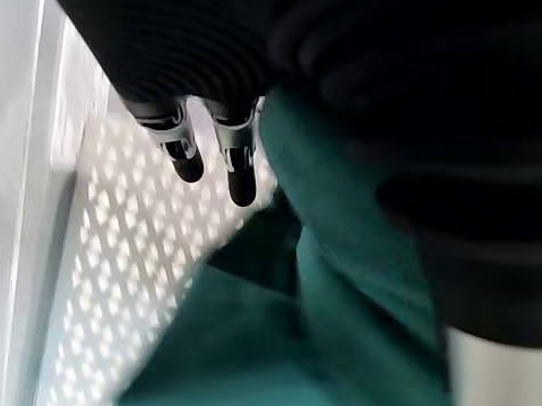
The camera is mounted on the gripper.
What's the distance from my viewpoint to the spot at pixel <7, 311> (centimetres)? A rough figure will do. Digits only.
19
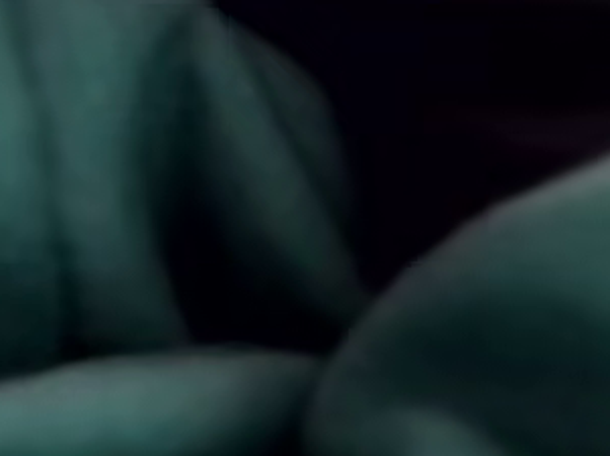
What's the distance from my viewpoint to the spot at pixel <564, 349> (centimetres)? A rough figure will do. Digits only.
7
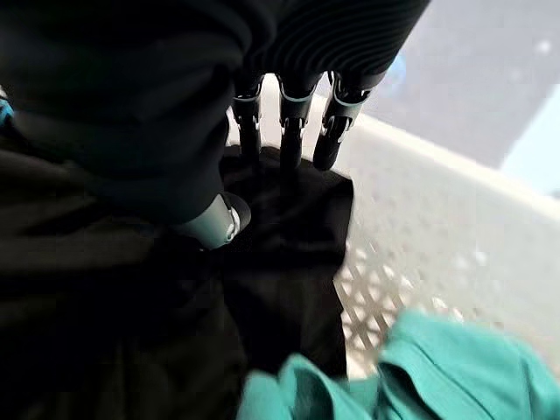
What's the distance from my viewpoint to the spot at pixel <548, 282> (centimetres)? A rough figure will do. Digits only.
16
